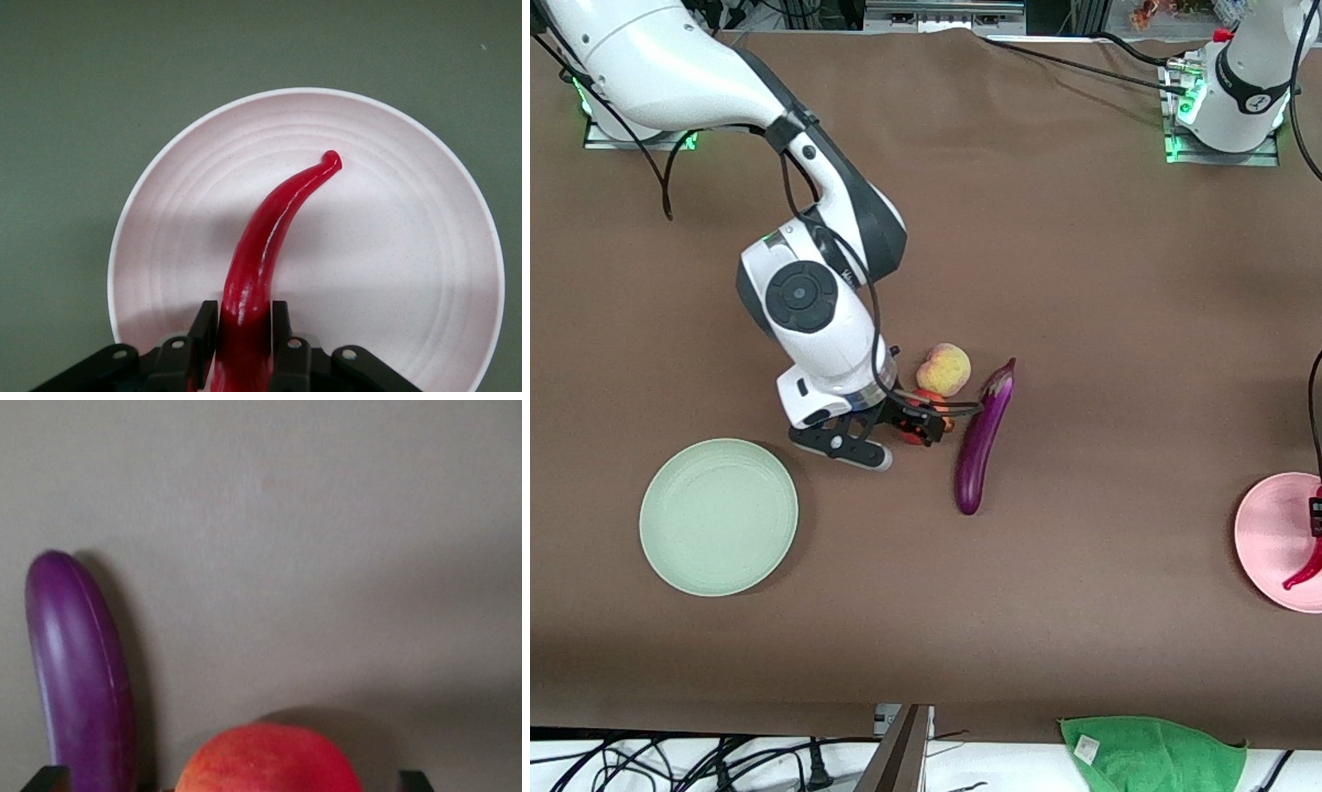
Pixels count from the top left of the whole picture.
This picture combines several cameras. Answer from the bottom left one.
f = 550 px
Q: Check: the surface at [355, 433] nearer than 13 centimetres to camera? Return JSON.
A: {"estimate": false}
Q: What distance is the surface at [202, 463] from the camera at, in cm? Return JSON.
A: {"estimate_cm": 26}
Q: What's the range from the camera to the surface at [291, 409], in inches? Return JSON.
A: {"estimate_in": 10}
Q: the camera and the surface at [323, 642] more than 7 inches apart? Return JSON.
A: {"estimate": true}
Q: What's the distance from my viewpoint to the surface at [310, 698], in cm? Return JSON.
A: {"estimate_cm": 26}
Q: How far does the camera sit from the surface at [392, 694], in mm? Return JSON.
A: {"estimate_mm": 249}
